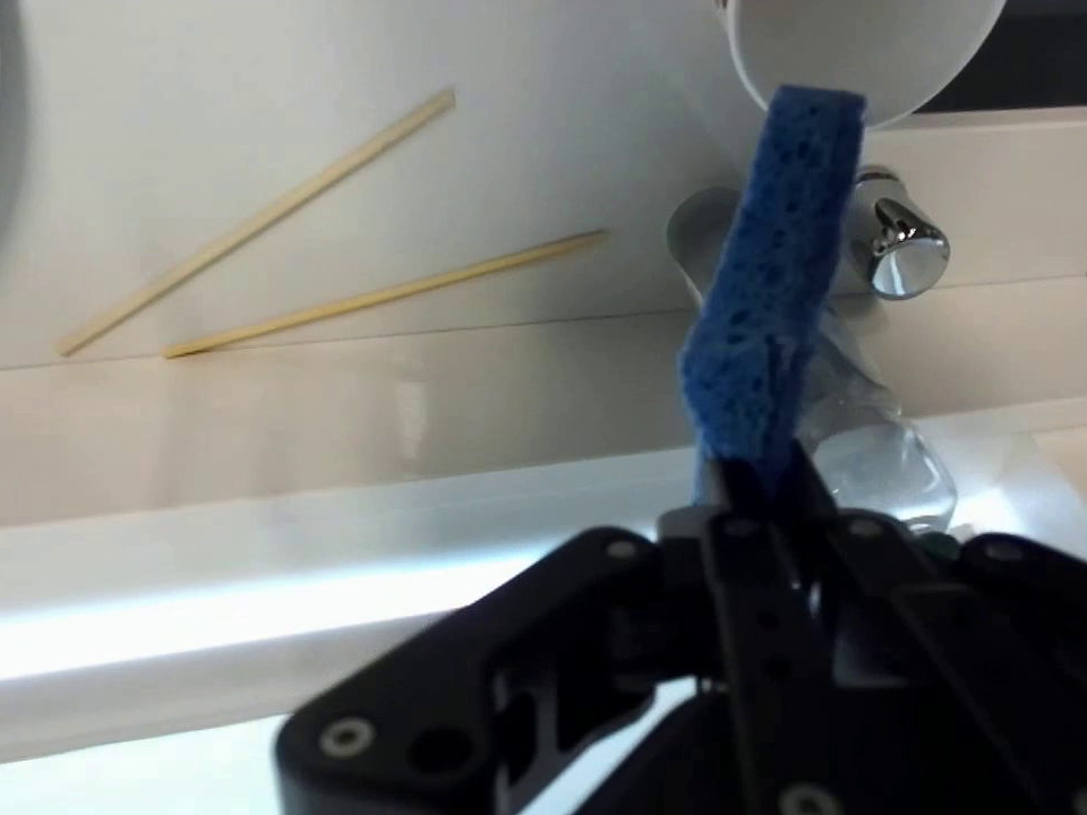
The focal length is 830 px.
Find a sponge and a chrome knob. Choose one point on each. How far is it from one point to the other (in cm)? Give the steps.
Sponge: pixel (752, 337), depth ~ 15.6 cm
Chrome knob: pixel (897, 247), depth ~ 38.3 cm
Difference across the image ~ 12.5 cm
Depth difference = 38.3 - 15.6 = 22.7 cm
Straight-line distance = sqrt(difference across the image**2 + depth difference**2) = sqrt(12.5**2 + 22.7**2) = 25.9 cm
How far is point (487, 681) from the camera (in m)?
0.093
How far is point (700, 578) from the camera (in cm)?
12.2
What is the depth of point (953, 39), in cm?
26.0
